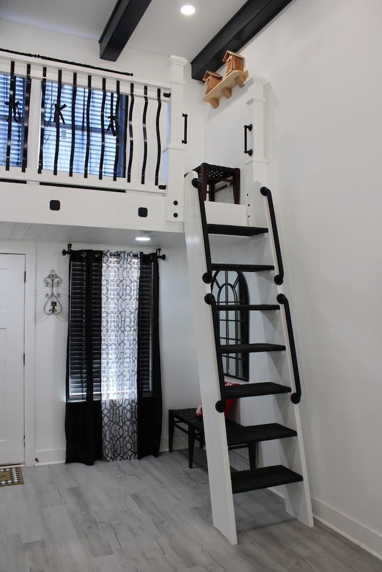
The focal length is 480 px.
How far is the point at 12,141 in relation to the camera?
190 inches

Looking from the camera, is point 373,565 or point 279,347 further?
point 279,347

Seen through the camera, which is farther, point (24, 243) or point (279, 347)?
point (24, 243)

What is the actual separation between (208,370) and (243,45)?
3.11 meters

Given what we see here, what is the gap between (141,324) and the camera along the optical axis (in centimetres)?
497

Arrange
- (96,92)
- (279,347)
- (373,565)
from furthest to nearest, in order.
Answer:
(96,92), (279,347), (373,565)

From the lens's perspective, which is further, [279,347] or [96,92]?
[96,92]

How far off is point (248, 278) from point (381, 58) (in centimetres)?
212

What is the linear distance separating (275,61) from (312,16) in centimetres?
50

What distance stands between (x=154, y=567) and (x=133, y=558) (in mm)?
170

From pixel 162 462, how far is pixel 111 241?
2218 mm

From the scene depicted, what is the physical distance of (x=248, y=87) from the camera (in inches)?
167

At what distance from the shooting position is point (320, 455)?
345cm

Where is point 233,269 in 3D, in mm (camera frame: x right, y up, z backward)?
(307, 116, -3482)

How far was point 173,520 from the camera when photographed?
11.3ft

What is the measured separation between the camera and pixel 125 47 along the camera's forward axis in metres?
5.15

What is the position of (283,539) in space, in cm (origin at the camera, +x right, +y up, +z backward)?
(60, -164, -313)

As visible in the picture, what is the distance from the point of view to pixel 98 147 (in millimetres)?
5113

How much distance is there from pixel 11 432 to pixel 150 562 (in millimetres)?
2303

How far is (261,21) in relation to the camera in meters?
4.19

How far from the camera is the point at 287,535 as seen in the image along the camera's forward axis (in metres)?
3.19

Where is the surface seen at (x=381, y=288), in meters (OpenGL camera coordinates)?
(1.15, -0.02, -2.93)

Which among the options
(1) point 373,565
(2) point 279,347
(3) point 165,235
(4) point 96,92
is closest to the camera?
(1) point 373,565
